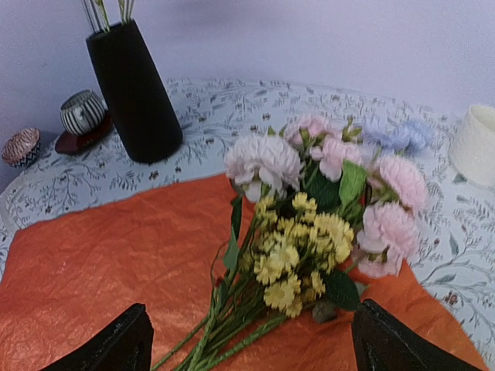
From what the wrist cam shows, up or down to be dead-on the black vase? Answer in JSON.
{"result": "up"}
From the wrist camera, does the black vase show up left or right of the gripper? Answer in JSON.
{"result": "left"}
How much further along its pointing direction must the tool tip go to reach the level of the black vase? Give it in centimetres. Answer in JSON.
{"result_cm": 27.3}
